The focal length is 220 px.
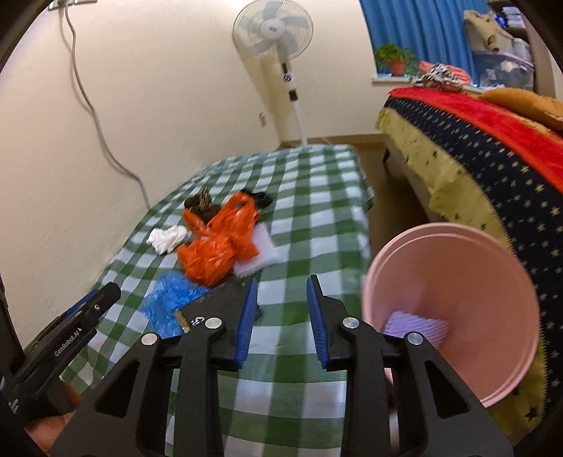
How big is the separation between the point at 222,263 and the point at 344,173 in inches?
11.09

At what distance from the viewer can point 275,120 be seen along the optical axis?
1.442 metres

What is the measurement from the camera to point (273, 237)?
30.0cm

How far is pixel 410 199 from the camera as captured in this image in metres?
0.883

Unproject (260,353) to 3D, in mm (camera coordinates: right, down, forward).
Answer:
(-18, 111, 173)

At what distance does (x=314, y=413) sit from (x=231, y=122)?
1.009 metres

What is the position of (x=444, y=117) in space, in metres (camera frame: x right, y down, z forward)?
(0.378, -0.261, 0.340)

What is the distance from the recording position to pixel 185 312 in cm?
21.2

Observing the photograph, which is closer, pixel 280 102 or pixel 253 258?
pixel 253 258

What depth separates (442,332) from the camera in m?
0.284

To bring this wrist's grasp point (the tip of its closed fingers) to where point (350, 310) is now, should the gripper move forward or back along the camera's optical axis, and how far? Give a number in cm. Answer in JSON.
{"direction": "forward", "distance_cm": 5.2}

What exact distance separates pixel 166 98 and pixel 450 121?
747 millimetres

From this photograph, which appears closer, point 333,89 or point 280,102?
point 333,89

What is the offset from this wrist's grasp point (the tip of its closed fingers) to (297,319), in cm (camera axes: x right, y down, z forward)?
(1.4, 4.6, 6.3)

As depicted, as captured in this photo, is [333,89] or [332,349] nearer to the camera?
[332,349]

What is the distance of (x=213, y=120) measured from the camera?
0.740 metres

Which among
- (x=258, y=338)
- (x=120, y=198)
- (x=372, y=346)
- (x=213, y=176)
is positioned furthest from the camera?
(x=213, y=176)

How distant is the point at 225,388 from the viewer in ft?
0.490

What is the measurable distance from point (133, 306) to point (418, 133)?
31.47 inches

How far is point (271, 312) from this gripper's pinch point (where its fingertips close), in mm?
91

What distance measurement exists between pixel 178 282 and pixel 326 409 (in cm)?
21.2

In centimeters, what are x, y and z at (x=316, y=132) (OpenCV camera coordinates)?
(25.6, -71.8, 144.6)

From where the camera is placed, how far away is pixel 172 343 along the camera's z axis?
0.069 metres

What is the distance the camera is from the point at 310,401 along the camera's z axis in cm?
12.7

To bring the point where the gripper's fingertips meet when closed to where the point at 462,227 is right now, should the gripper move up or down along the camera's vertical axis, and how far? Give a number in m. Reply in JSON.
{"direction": "up", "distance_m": 0.041}

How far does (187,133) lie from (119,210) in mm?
354

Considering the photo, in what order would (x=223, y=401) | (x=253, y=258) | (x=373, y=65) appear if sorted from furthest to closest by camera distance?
(x=373, y=65), (x=253, y=258), (x=223, y=401)
